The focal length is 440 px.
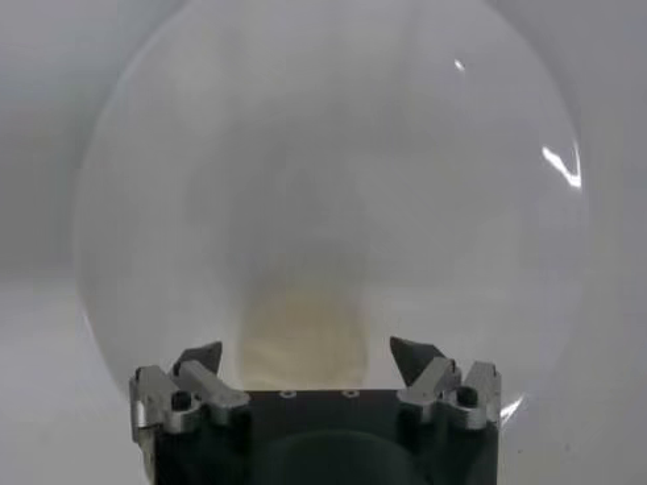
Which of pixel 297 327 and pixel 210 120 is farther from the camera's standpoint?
pixel 297 327

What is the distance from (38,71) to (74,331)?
0.472 feet

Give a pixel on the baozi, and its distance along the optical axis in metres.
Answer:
[303,336], 0.274 metres

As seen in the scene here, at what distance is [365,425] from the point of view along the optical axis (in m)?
0.147

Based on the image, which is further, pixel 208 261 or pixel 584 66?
pixel 584 66

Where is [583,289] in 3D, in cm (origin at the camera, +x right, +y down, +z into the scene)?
(18.8, 3.4, 33.1)

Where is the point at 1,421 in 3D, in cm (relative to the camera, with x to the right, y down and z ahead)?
(-18.3, 10.2, 23.3)

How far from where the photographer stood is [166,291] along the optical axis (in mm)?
245

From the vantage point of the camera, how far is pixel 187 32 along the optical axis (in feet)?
0.728

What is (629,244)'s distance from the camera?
0.345 metres

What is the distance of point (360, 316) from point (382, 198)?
7.7cm

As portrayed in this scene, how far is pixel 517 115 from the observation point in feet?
0.932

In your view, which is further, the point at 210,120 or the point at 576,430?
the point at 576,430

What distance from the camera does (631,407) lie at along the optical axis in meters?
0.368

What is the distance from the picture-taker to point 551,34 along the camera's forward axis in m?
0.307

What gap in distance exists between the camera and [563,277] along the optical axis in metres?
0.314

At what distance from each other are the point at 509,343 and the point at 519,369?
21 millimetres

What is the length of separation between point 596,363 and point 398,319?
17.5 centimetres
